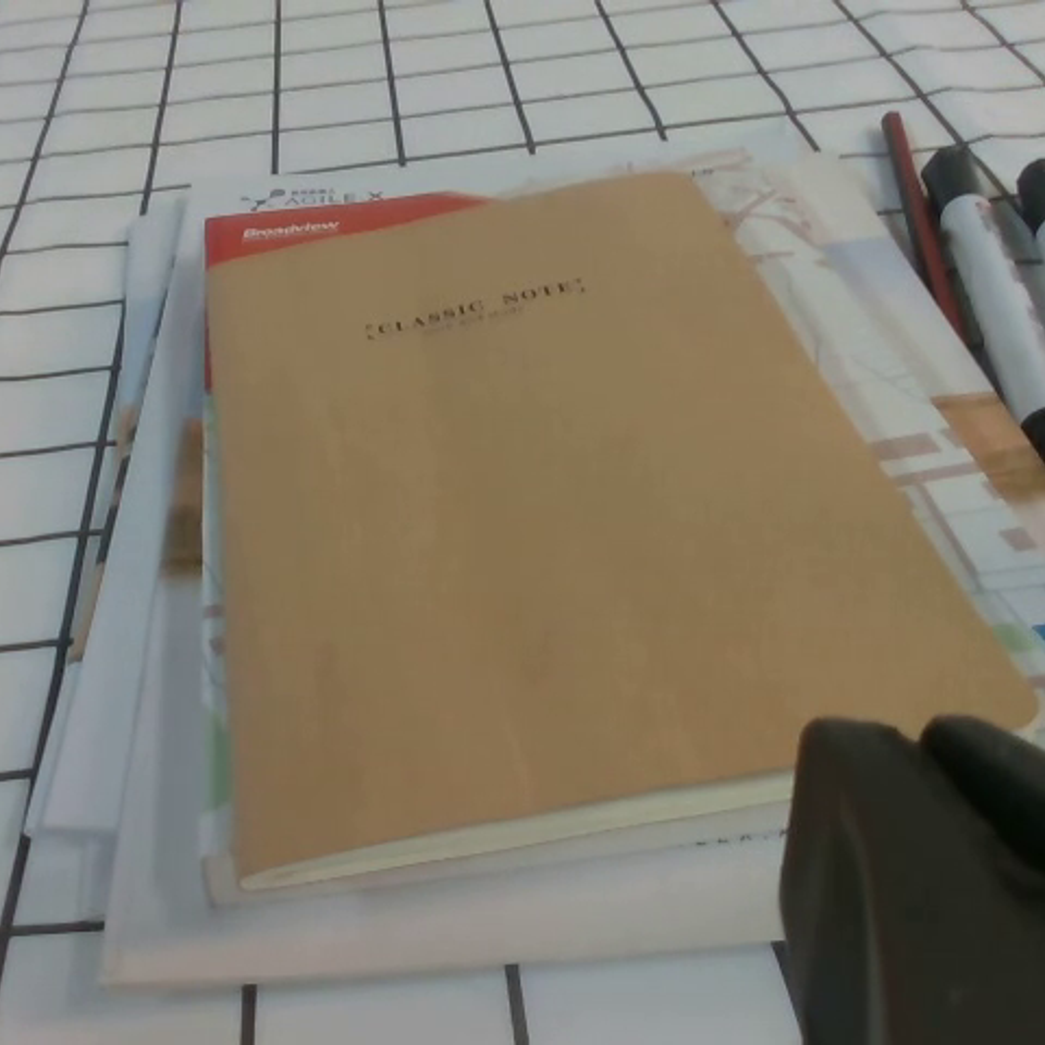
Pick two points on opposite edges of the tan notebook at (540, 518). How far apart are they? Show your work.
True size ≈ 14.0 cm
Edge pixels: (224, 573), (874, 460)
Size in pixels = sqrt((874 - 224)^2 + (573 - 460)^2) = 660 px
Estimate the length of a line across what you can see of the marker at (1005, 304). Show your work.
True size ≈ 1.4 cm
Edge pixels: (978, 317), (1028, 295)
Size in pixels = sqrt((1028 - 978)^2 + (317 - 295)^2) = 55 px
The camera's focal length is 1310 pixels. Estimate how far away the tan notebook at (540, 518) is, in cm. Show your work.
Distance from the camera = focal length * true size / size in pixels = 1310 * 14.0 / 660 = 27.8 cm
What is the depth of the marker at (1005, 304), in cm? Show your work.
Distance from the camera = focal length * true size / size in pixels = 1310 * 1.4 / 55 = 33.3 cm
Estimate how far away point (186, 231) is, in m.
0.446
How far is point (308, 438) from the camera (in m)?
0.313
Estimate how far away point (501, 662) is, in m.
0.254
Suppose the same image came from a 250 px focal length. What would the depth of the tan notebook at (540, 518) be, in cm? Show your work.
Distance from the camera = focal length * true size / size in pixels = 250 * 14.0 / 660 = 5.3 cm
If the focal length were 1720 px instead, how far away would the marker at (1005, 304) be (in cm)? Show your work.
Distance from the camera = focal length * true size / size in pixels = 1720 * 1.4 / 55 = 43.8 cm
